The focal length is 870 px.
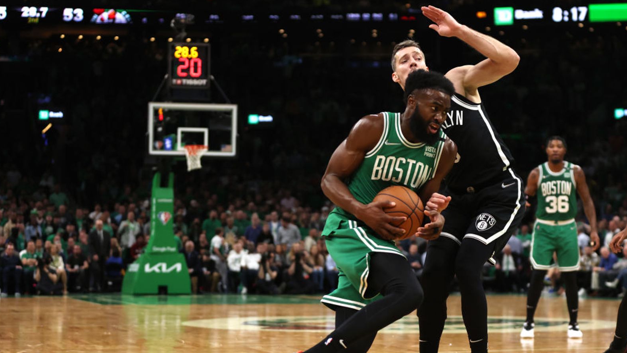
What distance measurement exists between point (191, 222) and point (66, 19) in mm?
6798

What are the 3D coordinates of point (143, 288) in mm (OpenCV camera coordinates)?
(-3263, 2160, 16824)

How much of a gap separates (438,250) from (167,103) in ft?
36.8

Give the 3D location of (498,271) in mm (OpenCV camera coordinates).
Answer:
(4222, 2163, 19959)

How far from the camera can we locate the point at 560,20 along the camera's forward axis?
81.7 ft

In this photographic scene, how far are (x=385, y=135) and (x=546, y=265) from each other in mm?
5679

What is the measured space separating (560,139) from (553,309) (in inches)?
195

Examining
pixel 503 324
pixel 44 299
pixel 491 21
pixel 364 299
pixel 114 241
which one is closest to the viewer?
pixel 364 299

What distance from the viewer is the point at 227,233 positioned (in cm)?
1961

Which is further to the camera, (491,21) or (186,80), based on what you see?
(491,21)

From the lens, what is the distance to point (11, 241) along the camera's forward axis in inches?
691

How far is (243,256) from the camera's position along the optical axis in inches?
726

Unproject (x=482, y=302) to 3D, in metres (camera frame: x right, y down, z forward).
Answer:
(1.08, 0.80, 5.58)

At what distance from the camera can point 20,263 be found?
17.0m

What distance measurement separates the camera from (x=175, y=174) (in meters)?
24.4

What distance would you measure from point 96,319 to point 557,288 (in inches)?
464

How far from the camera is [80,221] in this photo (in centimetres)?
1946

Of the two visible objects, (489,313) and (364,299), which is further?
(489,313)

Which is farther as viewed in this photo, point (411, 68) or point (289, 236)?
point (289, 236)

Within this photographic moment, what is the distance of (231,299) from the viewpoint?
16.0 m

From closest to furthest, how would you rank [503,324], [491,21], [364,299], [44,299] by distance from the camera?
[364,299], [503,324], [44,299], [491,21]

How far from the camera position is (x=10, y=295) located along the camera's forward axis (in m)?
16.7

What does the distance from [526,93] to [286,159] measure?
8.16 metres
